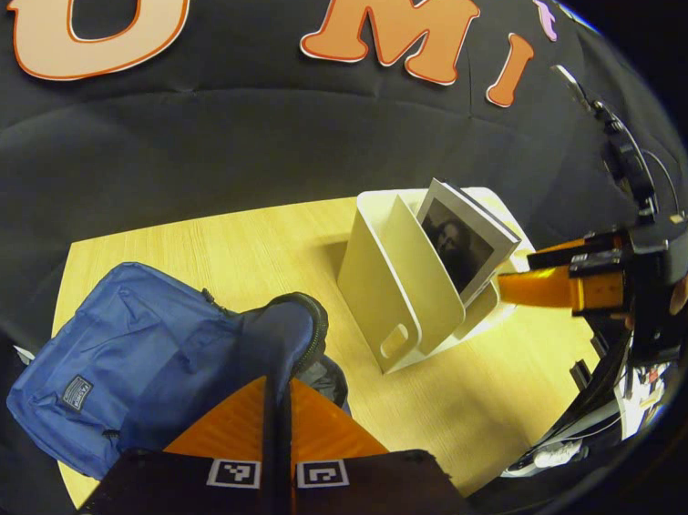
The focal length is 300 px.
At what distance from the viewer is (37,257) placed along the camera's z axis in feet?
1.093

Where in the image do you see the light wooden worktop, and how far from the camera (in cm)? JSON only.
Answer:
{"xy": [233, 257], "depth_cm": 51.4}

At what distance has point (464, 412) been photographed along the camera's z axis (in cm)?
41.6

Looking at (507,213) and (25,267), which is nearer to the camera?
(25,267)

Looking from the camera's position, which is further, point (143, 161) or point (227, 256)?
point (227, 256)

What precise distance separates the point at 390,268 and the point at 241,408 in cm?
30.1

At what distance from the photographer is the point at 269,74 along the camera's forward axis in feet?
1.164

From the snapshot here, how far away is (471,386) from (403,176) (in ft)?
1.878

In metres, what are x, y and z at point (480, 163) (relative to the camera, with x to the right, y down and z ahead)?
(0.470, -0.341, 0.845)

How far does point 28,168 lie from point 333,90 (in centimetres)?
54.5

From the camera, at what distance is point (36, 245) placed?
326mm

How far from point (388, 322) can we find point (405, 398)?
156mm

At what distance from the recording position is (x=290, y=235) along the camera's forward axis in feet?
1.943

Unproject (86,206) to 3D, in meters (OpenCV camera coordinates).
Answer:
(-0.455, -0.114, 0.366)

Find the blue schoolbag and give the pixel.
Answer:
(124, 367)

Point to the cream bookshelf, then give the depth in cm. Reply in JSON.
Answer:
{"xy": [384, 294], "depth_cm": 40.0}

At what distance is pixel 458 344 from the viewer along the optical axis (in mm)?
514

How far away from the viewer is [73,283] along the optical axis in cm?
36.3

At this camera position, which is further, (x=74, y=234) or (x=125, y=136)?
(x=74, y=234)

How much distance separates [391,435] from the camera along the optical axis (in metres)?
0.364
